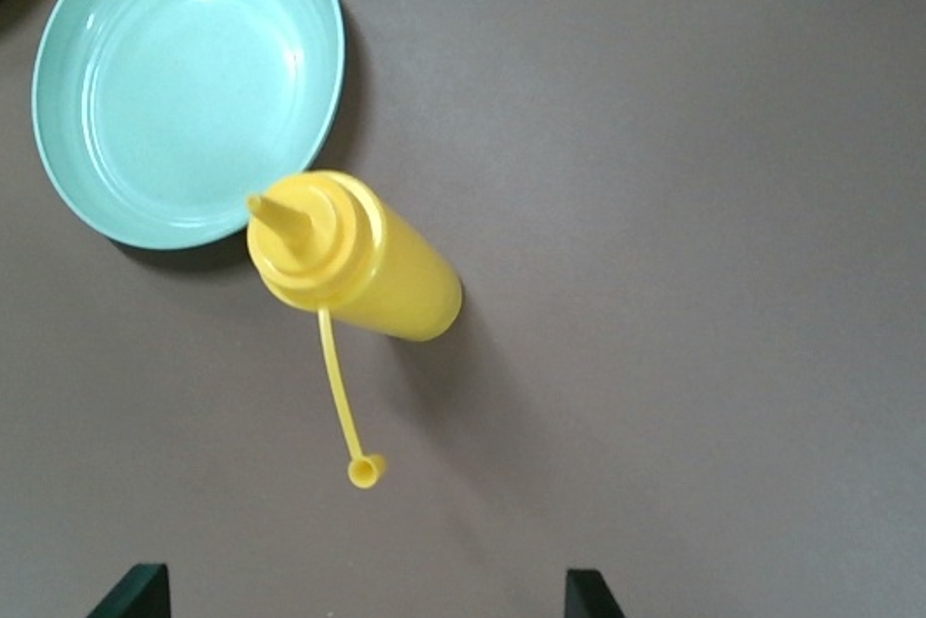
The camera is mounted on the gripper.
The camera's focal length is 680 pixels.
I want to know how far the yellow squeeze bottle is from the camera. Answer in a sentence. -> The camera is separated from the yellow squeeze bottle by 210 mm.
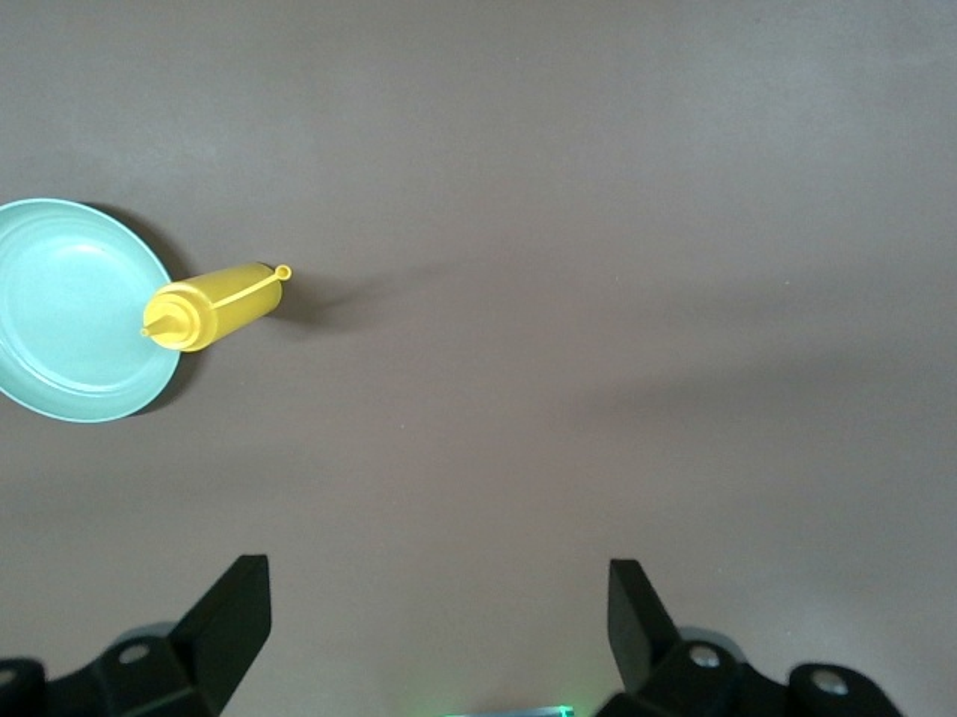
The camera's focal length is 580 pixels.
I want to know how far the yellow squeeze bottle is from the camera. Answer in a sentence. -> The camera is separated from the yellow squeeze bottle by 374 mm.
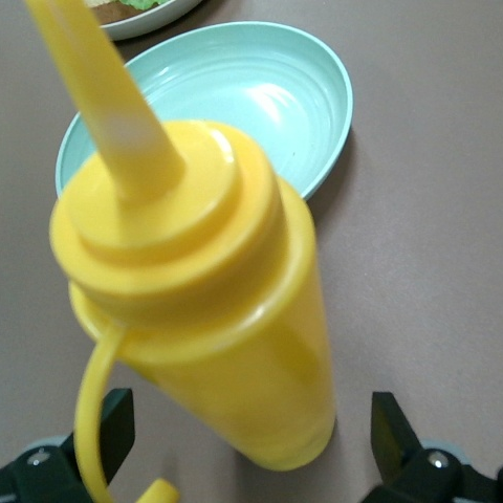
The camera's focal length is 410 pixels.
I want to know how far the yellow squeeze bottle is from the camera. Answer in a sentence. -> The camera is separated from the yellow squeeze bottle by 67 mm.
